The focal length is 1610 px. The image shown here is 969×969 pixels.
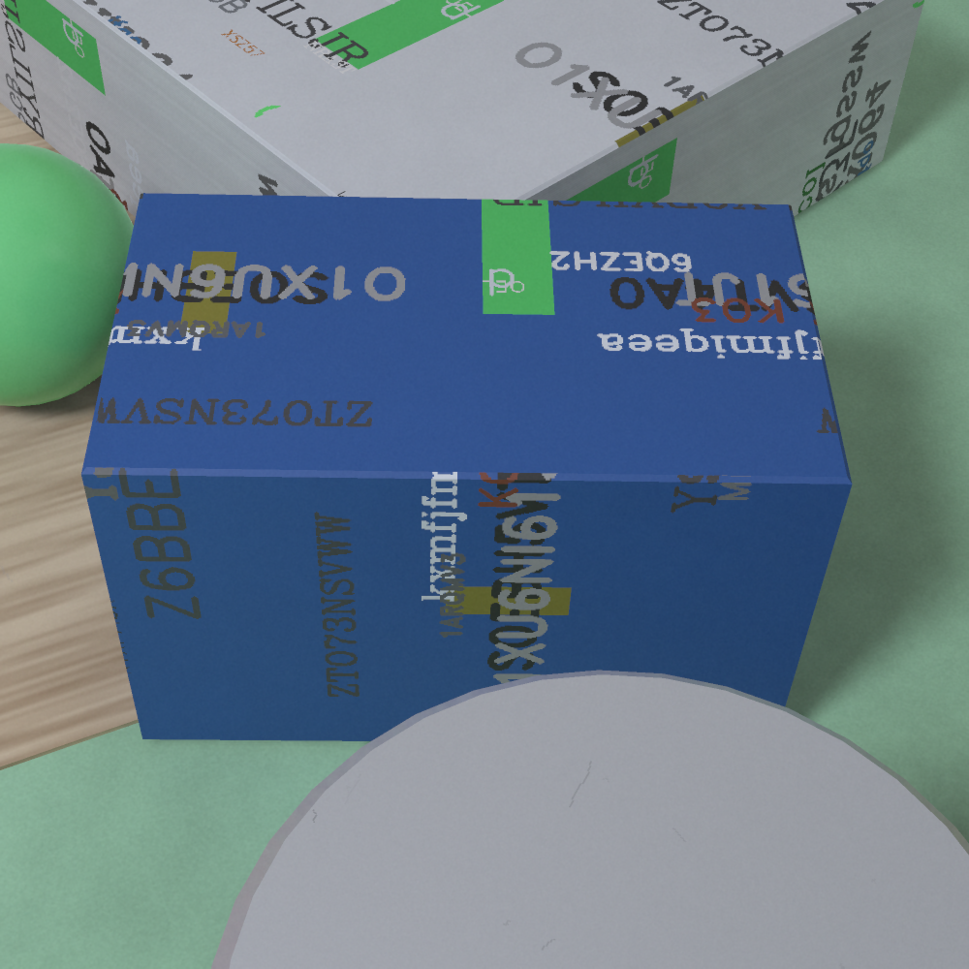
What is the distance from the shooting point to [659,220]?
0.967ft

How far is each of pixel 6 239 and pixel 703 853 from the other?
22.1 centimetres

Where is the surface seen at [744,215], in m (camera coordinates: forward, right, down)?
(0.296, 0.048, -0.050)

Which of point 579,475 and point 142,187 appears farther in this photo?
point 142,187

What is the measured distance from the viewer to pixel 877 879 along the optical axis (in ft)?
0.514

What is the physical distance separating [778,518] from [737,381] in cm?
2.5

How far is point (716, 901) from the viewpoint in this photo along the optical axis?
6.09 inches

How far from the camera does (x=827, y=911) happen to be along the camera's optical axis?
0.506ft

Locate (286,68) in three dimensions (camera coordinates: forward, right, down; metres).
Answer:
(0.357, -0.044, -0.092)

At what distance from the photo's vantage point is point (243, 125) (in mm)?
342

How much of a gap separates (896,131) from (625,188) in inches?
5.12

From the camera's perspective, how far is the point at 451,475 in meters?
0.252

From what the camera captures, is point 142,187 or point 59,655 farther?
point 142,187

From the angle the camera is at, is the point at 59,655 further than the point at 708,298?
Yes

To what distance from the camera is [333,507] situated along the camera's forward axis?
256mm

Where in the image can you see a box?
[455,454]

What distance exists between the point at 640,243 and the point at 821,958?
0.165 m

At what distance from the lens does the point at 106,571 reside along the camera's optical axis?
0.268 m
